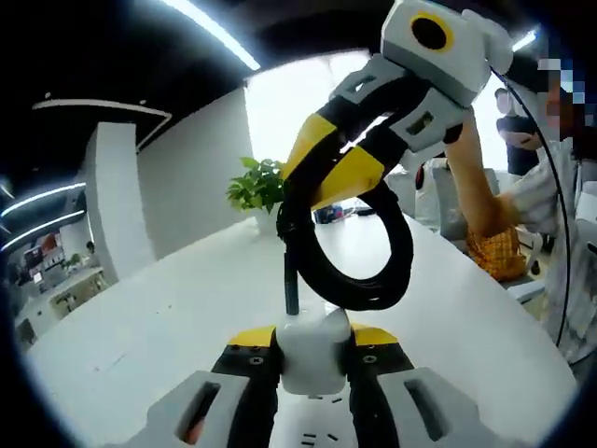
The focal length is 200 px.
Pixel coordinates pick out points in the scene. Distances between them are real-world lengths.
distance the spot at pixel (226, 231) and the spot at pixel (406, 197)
1.695 m
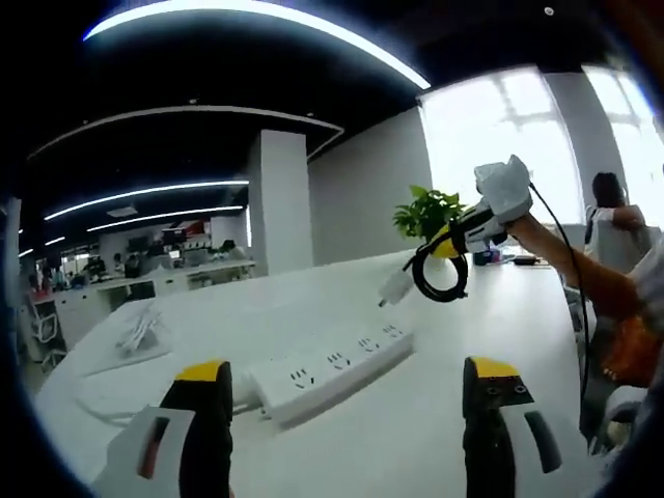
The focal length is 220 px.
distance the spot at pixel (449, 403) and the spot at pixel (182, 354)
0.379 m
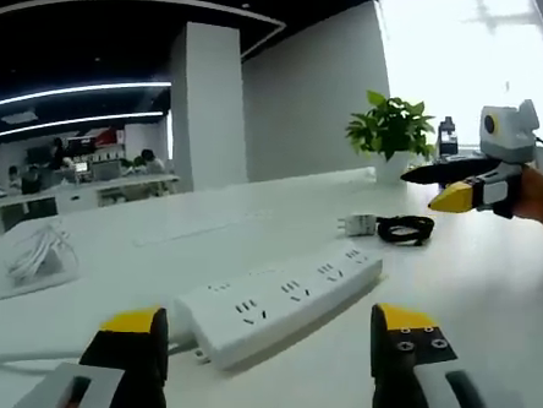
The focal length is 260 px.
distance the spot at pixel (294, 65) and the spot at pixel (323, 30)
0.633 m
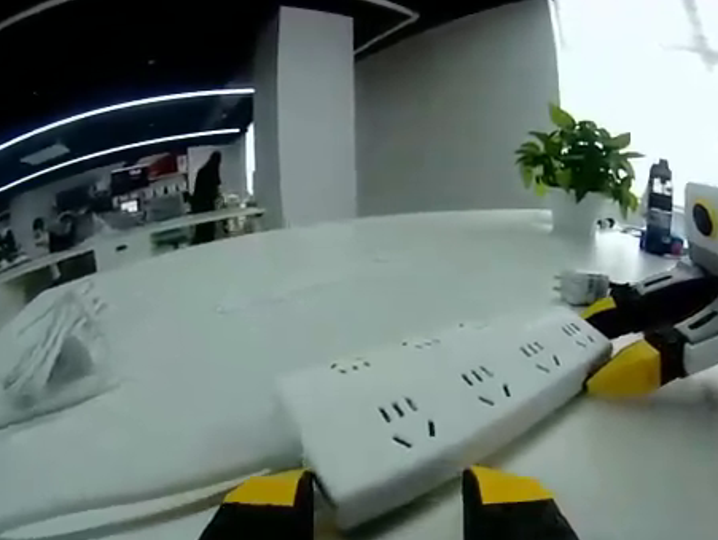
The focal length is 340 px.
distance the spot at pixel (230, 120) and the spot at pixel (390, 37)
2.754 m
